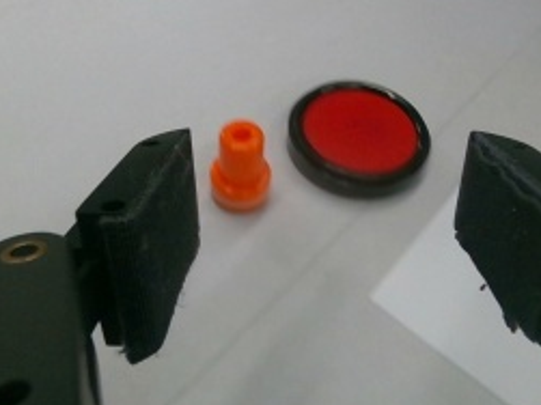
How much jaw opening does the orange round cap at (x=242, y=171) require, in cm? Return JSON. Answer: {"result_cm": 2.3}
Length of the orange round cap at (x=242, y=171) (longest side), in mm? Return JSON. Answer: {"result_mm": 37}
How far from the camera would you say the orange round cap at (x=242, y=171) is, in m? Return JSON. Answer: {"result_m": 0.189}
